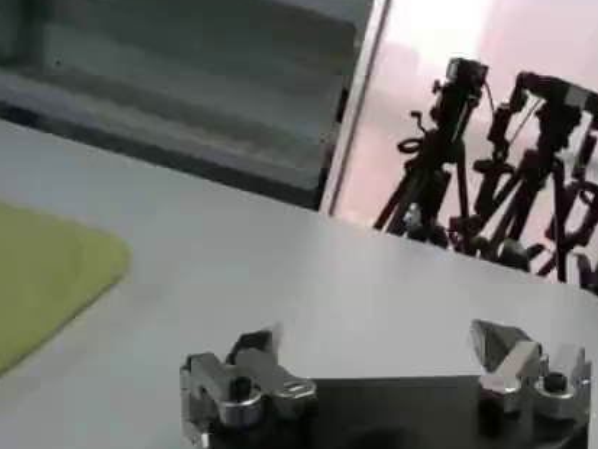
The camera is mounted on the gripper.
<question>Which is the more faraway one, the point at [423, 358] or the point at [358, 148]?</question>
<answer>the point at [358, 148]</answer>
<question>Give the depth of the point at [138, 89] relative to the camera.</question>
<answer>1.4 m</answer>
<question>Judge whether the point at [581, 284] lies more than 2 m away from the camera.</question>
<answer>no</answer>
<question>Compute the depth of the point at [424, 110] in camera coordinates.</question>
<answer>1.4 m</answer>
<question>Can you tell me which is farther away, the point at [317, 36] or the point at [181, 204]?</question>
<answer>the point at [317, 36]</answer>
